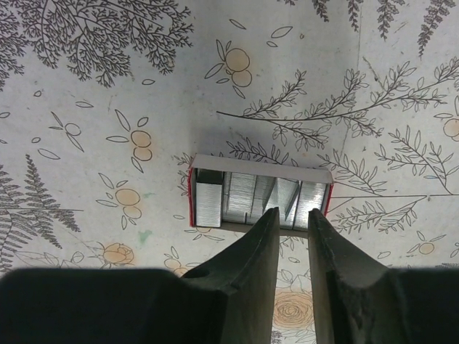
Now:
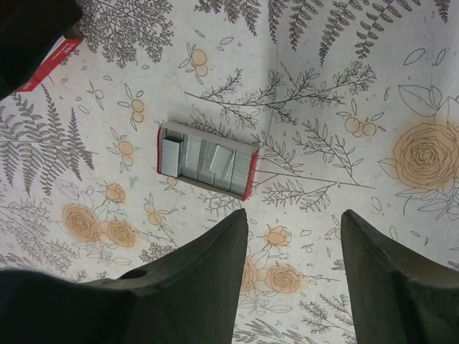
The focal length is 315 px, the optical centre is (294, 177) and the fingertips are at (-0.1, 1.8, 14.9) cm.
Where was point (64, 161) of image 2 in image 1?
[27, 228]
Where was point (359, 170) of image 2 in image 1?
[456, 178]
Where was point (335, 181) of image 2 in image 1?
[424, 194]
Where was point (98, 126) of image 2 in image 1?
[78, 174]
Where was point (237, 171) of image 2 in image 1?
[304, 205]
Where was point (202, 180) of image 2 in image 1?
[254, 222]
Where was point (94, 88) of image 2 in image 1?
[63, 122]
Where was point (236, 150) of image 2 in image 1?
[302, 181]
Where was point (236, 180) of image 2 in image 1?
[301, 215]
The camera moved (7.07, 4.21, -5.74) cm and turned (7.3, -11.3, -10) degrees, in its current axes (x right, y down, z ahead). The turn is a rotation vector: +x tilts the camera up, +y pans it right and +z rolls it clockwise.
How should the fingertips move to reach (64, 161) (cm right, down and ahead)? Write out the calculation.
Match in image 1: (27, 228)
Lens distortion: small
With the camera's turn undone = (27, 228) rotated by (-7.3, 11.3, 10) degrees = (109, 223)
Disparity in y = 223 − 161 = 62 px
Pixels from centre = 223 − 177 = 46 px
Depth = (focal length × move down − pixels from centre × move ahead) / disparity = (315 × 4.21 − 46 × (-5.74)) / 62 = (1326.15 − (-264.04)) / 62 = 1590.19 / 62 = 25.6 cm
Right of the camera ≈ -19.0 cm
Down from the camera ≈ -1.3 cm
Offset = (right, down, depth) − fingertips = (-19.0, -1.3, 25.6) − (-0.1, 1.8, 14.9) = (-18.9, -3.1, 10.7) cm
Would the fingertips close on that exact spot? no
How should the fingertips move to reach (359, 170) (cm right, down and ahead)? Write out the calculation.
Match in image 1: (456, 178)
Lens distortion: small
With the camera's turn undone = (456, 178) rotated by (-7.3, 11.3, 10) degrees = (541, 260)
Disparity in x = 541 − 359 = 182 px
Pixels from centre = 541 − 294 = 247 px
Depth = (focal length × move right − pixels from centre × move ahead) / disparity = (315 × 7.07 − 247 × (-5.74)) / 182 = (2227.05 − (-1417.78)) / 182 = 3644.83 / 182 = 20.0 cm
Right of the camera = (x − centre x) × depth / focal length = (359 − 294) × 20.0 / 315 = 4.1 cm
Down from the camera = (y − centre y) × depth / focal length = (170 − 177) × 20.0 / 315 = -0.4 cm
Offset = (right, down, depth) − fingertips = (4.1, -0.4, 20.0) − (-0.1, 1.8, 14.9) = (4.2, -2.2, 5.1) cm
Would the fingertips close on that exact spot? no
